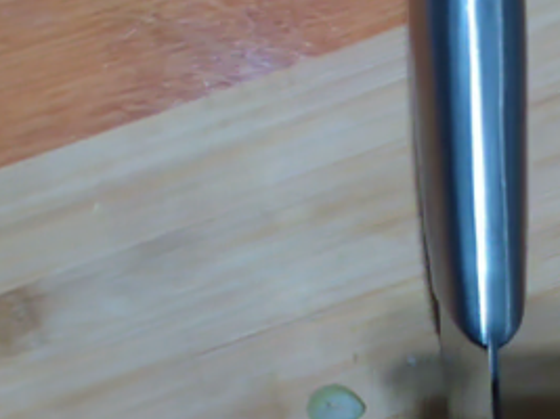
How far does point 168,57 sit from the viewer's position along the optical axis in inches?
12.39

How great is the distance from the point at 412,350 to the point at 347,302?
2.5 centimetres

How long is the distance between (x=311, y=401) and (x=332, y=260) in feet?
0.14

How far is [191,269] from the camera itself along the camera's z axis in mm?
293

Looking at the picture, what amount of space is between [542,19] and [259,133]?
9.4cm

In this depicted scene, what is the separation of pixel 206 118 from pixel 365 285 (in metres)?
0.07

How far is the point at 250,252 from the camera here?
0.963 feet

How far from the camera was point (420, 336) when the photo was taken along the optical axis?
0.29 m

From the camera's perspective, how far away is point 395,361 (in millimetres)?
288

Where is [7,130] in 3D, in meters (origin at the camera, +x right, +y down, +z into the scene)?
(-0.088, -0.025, 0.315)

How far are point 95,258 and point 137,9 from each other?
8.4 cm

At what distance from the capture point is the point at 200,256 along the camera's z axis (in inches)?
11.56

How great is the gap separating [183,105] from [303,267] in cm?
6.2

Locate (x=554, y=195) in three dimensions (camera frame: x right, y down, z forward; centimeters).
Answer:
(8.5, -0.4, 29.0)

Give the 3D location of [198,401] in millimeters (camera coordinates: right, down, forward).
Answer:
(-25, 59, 289)

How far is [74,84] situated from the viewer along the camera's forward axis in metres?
0.32

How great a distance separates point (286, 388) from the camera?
0.29m

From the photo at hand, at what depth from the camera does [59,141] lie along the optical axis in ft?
1.03
